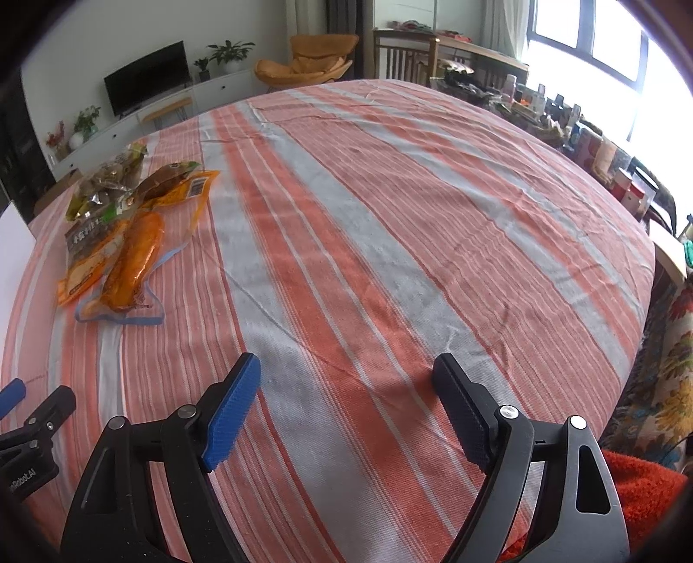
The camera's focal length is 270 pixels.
**The surface at x=381, y=278 is how far from the camera?**
Its depth is about 15.3 centimetres.

**I'm trying to figure out if the surface at x=395, y=508 or the surface at x=289, y=335 is closer to the camera. Which?**
Pretty sure it's the surface at x=395, y=508.

**I need the actual distance from the surface at x=289, y=335 to the surface at x=175, y=229, not the on-screen one.**
~14.6 centimetres

**What's the camera's distance to the surface at x=179, y=138?**
33.9 centimetres or so.

**Determine whether the surface at x=232, y=147 or the surface at x=175, y=229 is closer to the camera.**
The surface at x=175, y=229, I think.

**Can you tell how far the surface at x=429, y=378 is from the camera?**
It's about 11.7 centimetres away.

**Estimate the true distance between the surface at x=232, y=147 and the surface at x=395, y=508.**
I'd say 36.7 centimetres.

